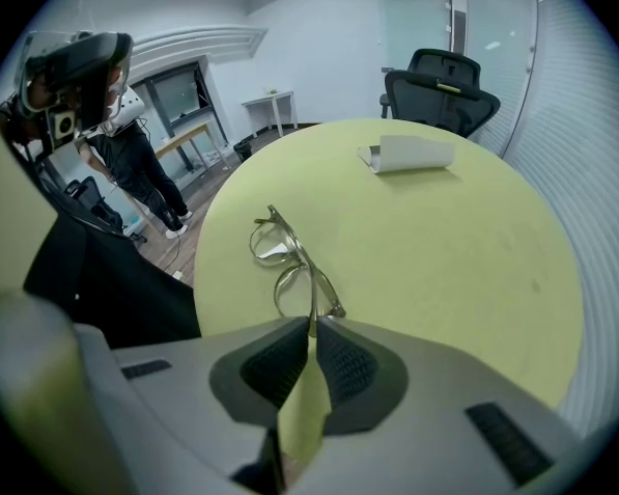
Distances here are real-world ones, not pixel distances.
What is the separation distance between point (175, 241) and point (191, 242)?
254 mm

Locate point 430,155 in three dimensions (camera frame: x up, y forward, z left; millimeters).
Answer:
(150, 195, -202)

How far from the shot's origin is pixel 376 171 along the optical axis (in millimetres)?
219

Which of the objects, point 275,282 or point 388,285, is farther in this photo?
point 275,282

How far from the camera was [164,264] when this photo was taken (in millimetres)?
1147

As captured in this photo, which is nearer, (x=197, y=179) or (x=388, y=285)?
(x=388, y=285)

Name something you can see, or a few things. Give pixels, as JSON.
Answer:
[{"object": "glasses", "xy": [282, 254]}]

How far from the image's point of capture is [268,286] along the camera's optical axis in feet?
0.502

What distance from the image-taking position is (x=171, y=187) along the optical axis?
1.178 m

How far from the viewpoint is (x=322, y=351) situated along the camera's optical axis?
9.8 centimetres

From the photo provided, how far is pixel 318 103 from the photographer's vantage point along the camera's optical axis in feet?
6.973

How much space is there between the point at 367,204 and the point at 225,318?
8.35 inches

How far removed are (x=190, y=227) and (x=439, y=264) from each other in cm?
184.5

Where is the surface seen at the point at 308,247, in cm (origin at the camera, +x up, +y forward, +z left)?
(0.0, 17.2, 0.1)

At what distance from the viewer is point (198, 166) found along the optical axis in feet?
6.948

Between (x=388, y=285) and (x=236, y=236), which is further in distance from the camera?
(x=236, y=236)

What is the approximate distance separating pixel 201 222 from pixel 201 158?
1.484 metres

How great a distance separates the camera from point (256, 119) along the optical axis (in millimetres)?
2508
